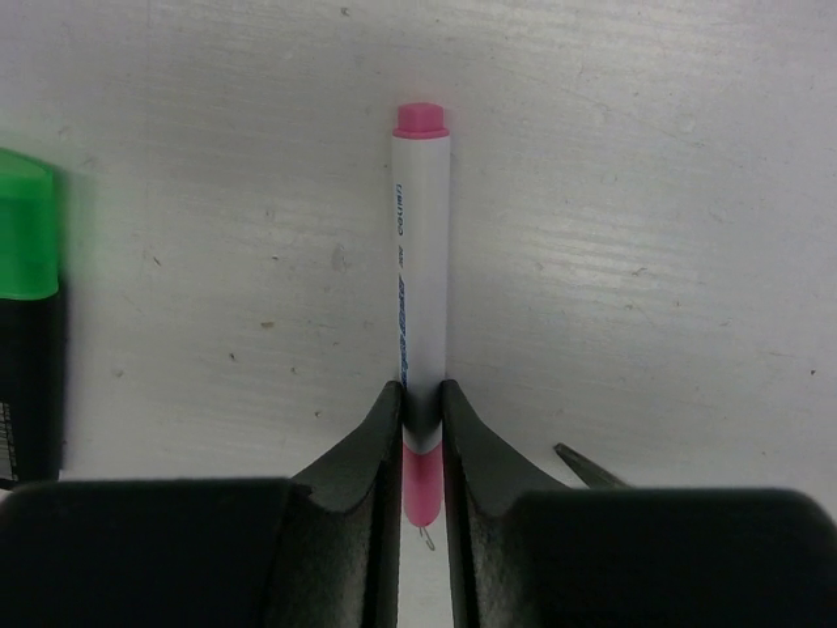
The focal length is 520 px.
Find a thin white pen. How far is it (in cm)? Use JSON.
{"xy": [421, 289], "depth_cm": 13.1}
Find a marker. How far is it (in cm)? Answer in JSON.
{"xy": [26, 301], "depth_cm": 12.8}
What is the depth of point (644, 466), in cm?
16.1
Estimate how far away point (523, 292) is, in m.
0.137
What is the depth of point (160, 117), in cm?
12.1
